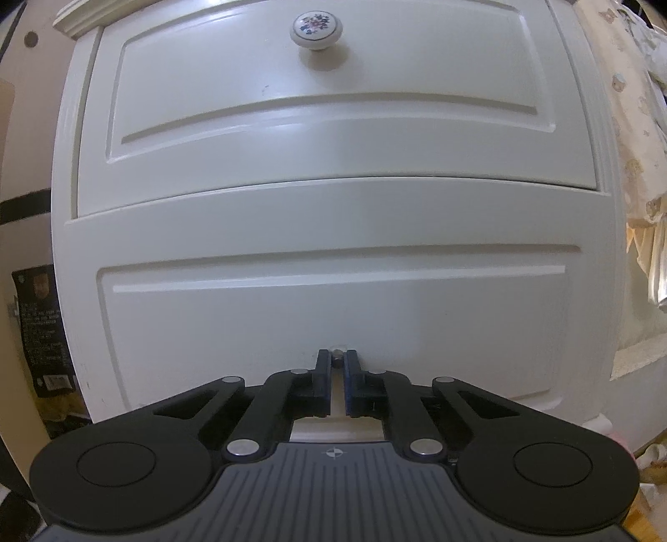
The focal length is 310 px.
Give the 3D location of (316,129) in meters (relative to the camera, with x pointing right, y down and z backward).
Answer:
(-0.010, -0.087, -0.164)

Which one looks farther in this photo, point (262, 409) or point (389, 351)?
point (389, 351)

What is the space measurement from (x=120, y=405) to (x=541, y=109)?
37.2 cm

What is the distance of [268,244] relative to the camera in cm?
16.1

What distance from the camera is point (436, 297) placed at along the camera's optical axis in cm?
16.2

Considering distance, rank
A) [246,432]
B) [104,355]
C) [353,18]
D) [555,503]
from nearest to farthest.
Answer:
1. [555,503]
2. [246,432]
3. [353,18]
4. [104,355]

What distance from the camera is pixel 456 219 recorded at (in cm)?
15.6

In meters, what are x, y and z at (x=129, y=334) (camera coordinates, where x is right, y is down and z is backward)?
(-0.136, 0.035, -0.174)

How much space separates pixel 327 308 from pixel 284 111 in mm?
118

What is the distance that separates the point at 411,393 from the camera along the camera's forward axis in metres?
0.092

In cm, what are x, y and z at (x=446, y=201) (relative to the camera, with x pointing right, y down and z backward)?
(6.0, -4.3, -15.5)

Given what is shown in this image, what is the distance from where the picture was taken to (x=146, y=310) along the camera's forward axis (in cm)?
17.1

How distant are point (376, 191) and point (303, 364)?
3.98 inches

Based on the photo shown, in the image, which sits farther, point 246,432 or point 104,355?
point 104,355

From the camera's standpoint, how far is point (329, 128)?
16.3 cm

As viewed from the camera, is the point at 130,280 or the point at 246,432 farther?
the point at 130,280

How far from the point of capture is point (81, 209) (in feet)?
0.576

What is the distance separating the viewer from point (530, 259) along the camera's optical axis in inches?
6.20

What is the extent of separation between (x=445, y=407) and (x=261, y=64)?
0.204 meters

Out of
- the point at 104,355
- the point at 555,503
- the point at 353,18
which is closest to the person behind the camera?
the point at 555,503

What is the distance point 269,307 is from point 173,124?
13.6 centimetres

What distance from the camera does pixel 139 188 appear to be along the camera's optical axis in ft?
0.564

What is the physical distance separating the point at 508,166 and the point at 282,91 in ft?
0.476
